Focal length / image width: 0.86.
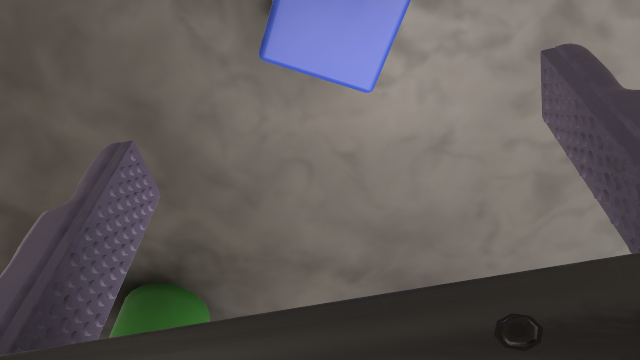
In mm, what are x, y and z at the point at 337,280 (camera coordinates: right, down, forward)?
(11, 66, 360)

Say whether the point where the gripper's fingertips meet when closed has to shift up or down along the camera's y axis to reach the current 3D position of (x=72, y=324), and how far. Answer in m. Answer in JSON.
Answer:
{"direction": "down", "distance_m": 0.044}

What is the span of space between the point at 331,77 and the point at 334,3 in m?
0.03

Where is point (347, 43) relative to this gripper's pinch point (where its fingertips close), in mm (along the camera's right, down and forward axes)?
(7, -40, 65)

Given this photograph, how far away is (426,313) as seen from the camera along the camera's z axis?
0.06 meters

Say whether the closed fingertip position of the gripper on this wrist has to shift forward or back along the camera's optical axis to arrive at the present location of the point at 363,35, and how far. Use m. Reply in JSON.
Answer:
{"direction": "forward", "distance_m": 0.063}

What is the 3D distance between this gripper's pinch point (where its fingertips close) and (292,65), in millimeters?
79

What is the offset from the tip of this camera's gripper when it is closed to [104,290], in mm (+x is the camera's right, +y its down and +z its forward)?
(-53, 40, -25)

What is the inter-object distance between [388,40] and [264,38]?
49 millimetres

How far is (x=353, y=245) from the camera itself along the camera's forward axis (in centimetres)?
34.3

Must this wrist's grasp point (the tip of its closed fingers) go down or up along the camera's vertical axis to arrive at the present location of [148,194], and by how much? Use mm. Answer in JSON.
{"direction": "down", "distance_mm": 18}

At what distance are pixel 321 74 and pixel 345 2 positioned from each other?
0.03 metres

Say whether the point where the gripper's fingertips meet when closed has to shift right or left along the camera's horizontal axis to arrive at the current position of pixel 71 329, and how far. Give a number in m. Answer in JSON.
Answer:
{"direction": "left", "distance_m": 0.055}

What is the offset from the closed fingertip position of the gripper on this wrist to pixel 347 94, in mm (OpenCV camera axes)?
(10, -30, 133)

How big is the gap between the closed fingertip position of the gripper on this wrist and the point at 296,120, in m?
0.14

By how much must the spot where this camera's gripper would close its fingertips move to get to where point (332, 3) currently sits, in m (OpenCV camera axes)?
(0.001, -0.053, 0.057)

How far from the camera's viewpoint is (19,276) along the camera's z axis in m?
0.11

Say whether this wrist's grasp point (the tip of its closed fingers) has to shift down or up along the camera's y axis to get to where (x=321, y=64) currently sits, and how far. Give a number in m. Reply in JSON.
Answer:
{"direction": "up", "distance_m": 0.032}

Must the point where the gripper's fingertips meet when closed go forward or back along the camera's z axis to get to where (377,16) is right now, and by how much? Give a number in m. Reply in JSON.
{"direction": "forward", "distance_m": 0.059}

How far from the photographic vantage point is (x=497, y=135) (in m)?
0.30
